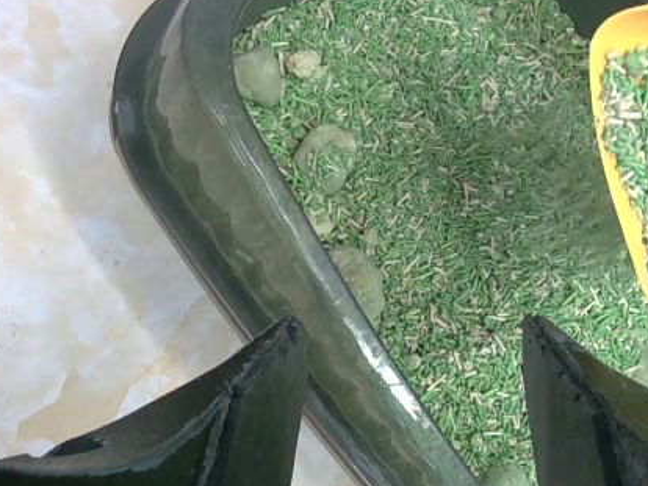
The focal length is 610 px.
Q: right or left: to end up in the horizontal centre of the frame, which way does the green litter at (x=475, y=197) move? Return JSON.
A: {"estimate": "left"}
Q: Does a forward move of 2 in leave the gripper's fingertips short of the green litter? Return JSON.
A: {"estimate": true}
